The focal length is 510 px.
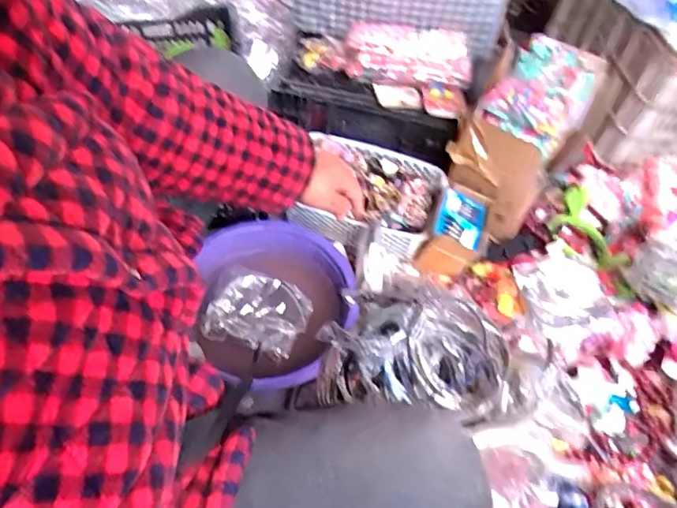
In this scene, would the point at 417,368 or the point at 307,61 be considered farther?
the point at 307,61

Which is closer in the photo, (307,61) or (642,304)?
(642,304)

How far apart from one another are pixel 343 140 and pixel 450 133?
227 millimetres

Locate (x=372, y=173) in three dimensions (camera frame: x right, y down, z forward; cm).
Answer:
(6.7, -15.6, 99.3)

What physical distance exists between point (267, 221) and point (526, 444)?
0.546 meters

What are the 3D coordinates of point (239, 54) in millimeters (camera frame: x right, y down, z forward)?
(-207, -418, 1068)

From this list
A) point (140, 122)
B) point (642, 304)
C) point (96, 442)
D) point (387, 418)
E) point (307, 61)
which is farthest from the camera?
point (307, 61)

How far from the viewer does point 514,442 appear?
26.09 inches

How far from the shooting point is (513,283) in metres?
0.947

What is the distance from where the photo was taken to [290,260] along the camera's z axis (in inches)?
35.09

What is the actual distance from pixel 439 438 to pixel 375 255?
0.517 meters

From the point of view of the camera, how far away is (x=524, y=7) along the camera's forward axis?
1588mm

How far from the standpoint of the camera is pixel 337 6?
1047mm

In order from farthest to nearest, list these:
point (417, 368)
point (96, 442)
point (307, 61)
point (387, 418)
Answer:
point (307, 61), point (417, 368), point (387, 418), point (96, 442)

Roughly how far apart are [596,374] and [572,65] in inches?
21.43

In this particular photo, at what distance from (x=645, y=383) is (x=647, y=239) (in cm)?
28.6

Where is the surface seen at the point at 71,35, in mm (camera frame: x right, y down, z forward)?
(-164, -135, 314)

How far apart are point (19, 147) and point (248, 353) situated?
2.089ft

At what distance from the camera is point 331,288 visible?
34.00 inches

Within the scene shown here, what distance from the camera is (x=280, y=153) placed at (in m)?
0.532

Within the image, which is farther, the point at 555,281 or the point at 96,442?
the point at 555,281

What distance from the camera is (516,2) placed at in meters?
1.604

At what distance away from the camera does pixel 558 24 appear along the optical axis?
1.385 metres
